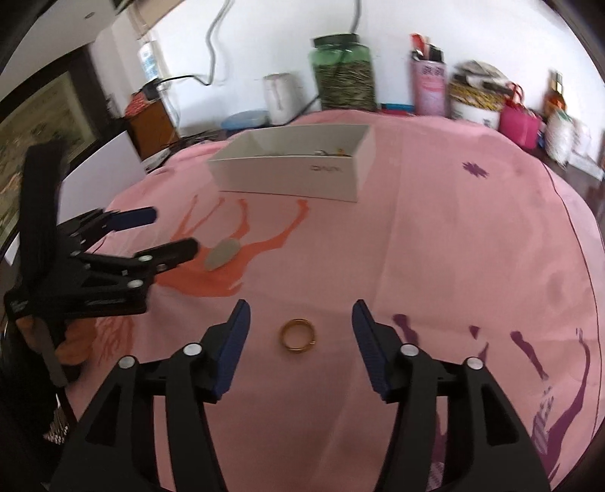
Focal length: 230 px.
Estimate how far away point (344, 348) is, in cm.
12.2
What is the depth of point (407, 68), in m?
0.31
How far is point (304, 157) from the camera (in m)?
0.20
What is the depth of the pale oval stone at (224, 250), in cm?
20.9
